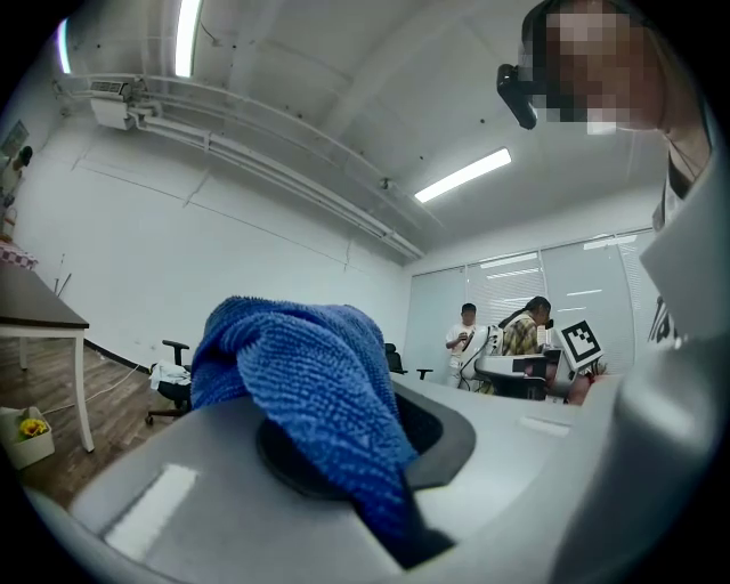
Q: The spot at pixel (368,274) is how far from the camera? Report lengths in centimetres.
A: 313.1 cm
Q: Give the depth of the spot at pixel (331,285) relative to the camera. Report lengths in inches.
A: 103.8 in
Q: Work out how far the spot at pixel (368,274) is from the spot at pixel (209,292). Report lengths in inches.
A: 96.6 in
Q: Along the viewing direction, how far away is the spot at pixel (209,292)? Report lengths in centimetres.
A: 163.4 cm
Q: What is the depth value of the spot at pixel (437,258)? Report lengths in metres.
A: 3.110 m
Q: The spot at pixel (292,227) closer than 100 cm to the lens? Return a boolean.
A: false
